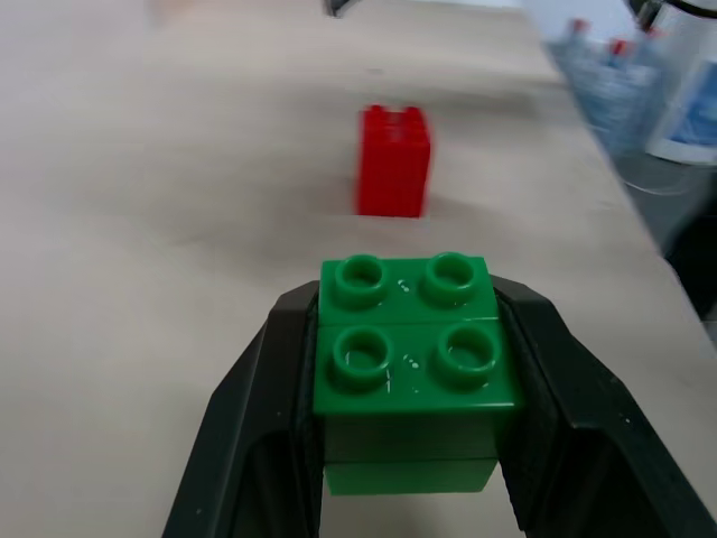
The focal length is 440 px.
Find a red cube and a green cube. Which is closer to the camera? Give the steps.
Red cube: at (393, 159), depth ≈ 18.9 cm
Green cube: at (413, 360), depth ≈ 7.0 cm
Comparison: 7.0 < 18.9
Closer to the camera: green cube
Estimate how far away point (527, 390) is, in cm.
6.6
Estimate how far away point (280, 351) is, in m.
0.069
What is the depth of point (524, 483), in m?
0.068
